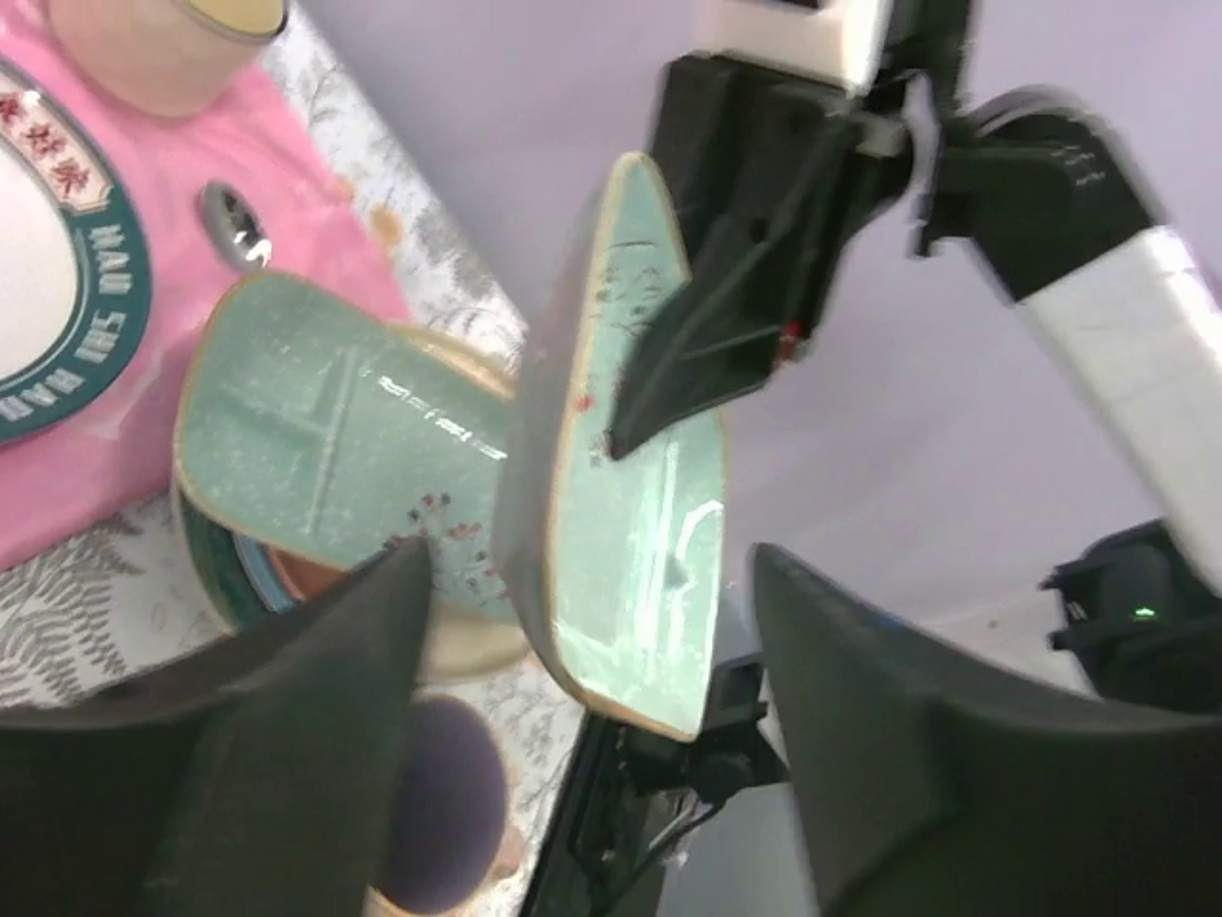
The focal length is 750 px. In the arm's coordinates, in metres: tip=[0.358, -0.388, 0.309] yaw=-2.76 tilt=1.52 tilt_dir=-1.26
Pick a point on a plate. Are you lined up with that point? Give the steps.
Plate: at (73, 256)
Where the gripper would land, going straight down: (41, 749)
Gap right in the picture ~ -0.071 m (as if seen from straight overhead; perspective puts the point's pixel right of the landing spot)
Gap up in the picture ~ 0.209 m
Picture right, in the arm's axes = (cos(yaw), sin(yaw)) = (cos(-2.76), sin(-2.76)) = (-0.928, -0.372)
Picture up, in the arm's axes = (-sin(yaw), cos(yaw)) = (0.372, -0.928)
Move = gap right * picture right + gap up * picture up = -0.071 * (-0.928, -0.372) + 0.209 * (0.372, -0.928) = (0.144, -0.168) m
Target = tip + move = (0.358, -0.388) + (0.144, -0.168) = (0.502, -0.556) m
Length of the move = sqrt(0.144**2 + (-0.168)**2) = 0.221 m
Lined up (within 0.02 m)? 0.221 >= 0.02, so no
